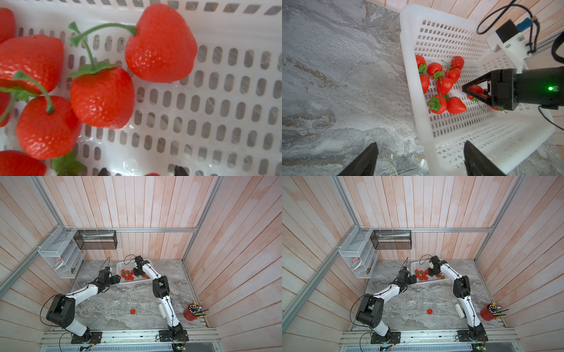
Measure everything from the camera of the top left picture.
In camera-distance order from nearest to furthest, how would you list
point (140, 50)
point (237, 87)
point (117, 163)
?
1. point (140, 50)
2. point (237, 87)
3. point (117, 163)

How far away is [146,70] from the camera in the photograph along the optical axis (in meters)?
0.086

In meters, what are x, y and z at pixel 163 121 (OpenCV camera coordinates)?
(0.016, 0.022, 0.117)

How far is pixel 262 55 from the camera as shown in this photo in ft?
0.330

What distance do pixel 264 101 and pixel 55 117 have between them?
0.133 metres

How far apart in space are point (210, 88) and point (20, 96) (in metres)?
0.127

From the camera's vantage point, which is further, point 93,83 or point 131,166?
point 131,166

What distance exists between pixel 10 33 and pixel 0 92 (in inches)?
1.64

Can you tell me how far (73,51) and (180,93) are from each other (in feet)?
0.285

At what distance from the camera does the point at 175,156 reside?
0.118m

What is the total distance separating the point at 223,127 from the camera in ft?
0.358

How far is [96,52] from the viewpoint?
0.127 metres

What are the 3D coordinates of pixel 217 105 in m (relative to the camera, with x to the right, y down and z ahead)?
(0.052, 0.011, 0.109)

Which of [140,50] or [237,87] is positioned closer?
[140,50]

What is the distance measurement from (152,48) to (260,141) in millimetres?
92

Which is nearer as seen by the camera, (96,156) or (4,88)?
(4,88)

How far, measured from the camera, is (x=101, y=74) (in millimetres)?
93

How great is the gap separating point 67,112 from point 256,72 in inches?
4.92

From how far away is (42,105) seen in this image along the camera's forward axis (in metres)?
0.105

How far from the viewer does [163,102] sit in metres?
0.116

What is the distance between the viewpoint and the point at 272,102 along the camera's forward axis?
0.102m

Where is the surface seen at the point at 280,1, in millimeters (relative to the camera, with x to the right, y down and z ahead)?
(72, -41, 81)

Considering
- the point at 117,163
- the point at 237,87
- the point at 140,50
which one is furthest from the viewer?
the point at 117,163
